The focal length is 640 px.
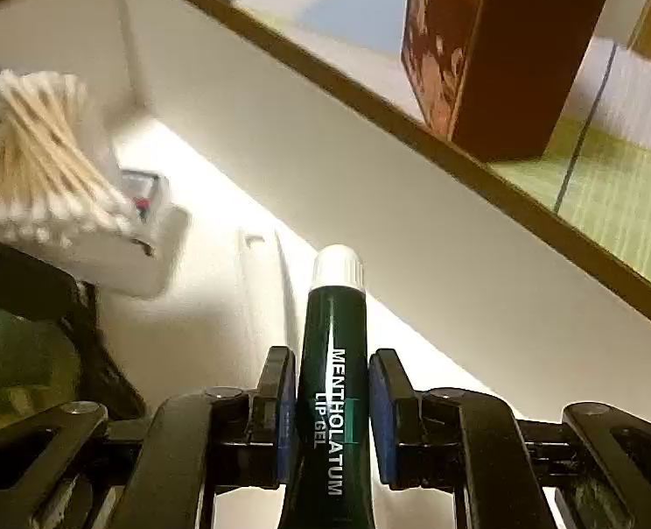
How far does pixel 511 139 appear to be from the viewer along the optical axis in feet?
1.216

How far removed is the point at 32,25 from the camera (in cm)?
29.5

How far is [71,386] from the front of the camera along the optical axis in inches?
10.11

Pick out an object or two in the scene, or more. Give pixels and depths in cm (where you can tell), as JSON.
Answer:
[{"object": "dark green lip gel tube", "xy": [333, 391], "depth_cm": 12.4}, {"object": "small white carton", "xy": [150, 259]}]

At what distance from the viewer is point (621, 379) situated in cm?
22.1

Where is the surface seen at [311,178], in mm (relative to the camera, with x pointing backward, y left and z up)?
(-293, 6, 39)

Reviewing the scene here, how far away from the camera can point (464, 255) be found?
248 mm

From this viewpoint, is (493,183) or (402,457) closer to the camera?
(402,457)

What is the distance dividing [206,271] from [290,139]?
0.265ft

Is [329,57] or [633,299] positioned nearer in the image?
[633,299]

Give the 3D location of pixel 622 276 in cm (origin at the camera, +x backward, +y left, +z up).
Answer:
(-19.5, -9.5, -0.5)

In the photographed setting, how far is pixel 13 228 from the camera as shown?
182mm

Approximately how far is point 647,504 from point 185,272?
0.279 metres

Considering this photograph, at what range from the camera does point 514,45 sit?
12.13 inches

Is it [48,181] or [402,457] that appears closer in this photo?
[402,457]

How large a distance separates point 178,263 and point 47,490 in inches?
10.24

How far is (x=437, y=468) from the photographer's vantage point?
0.311 feet

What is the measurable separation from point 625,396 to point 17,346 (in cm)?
24.8
